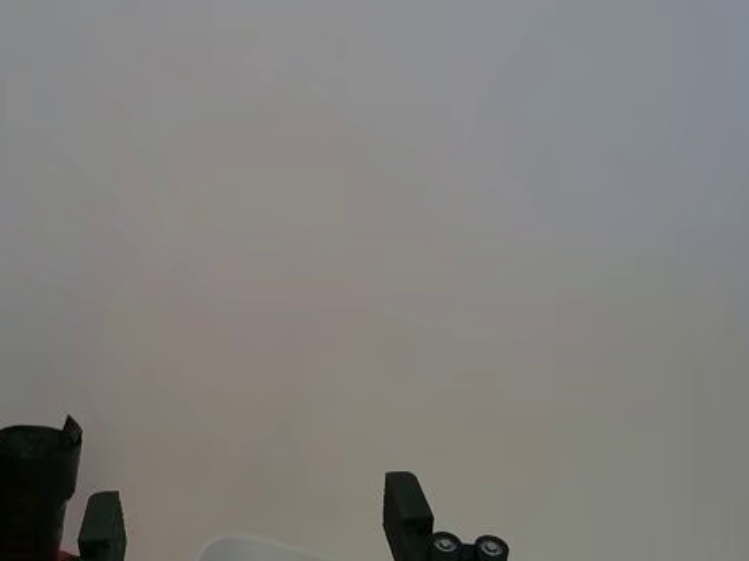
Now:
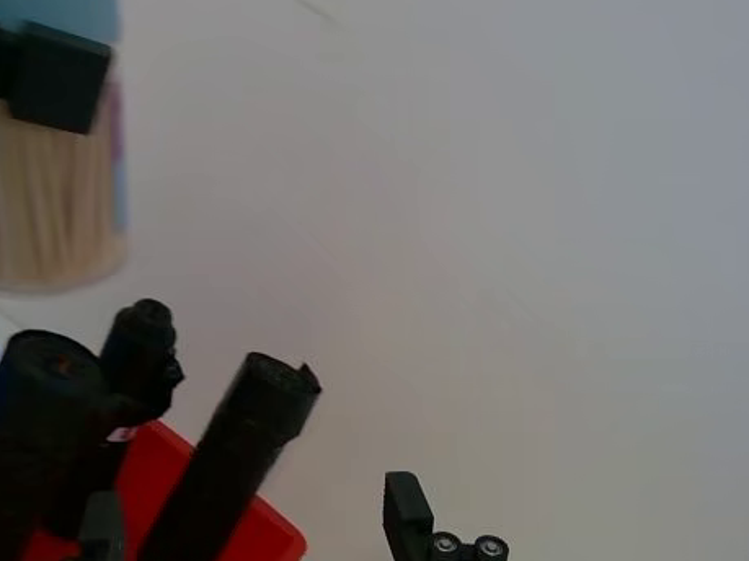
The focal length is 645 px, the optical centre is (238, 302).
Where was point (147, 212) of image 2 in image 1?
out of view
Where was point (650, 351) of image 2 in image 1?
[365, 298]
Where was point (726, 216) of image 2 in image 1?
[380, 165]
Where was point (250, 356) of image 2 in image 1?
[0, 434]
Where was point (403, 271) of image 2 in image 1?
[142, 293]
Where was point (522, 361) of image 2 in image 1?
[271, 340]
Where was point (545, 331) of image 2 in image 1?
[279, 308]
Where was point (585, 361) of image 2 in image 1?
[319, 323]
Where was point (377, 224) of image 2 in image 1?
[103, 257]
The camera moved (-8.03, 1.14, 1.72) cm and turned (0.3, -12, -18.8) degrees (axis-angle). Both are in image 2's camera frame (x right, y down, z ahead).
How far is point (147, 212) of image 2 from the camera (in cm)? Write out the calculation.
Match in image 1: out of view, so can't triangulate
Estimated depth ≈ 51.5 cm
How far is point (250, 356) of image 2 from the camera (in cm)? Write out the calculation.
Match in image 1: (0, 434)
Lens distortion: small
With the camera's turn undone = (0, 434) rotated by (-0.3, 12, 18.8) degrees = (114, 372)
Disparity in x = 114 - 250 = -136 px
Pixels from centre = 114 - 238 = -124 px
Depth = (focal length * move right - pixels from centre * move ahead) / disparity = (645 * (-8.03) - (-124) * 1.72) / (-136) = (-5179.35 - (-213.28)) / (-136) = -4966.07 / (-136) = 36.5 cm
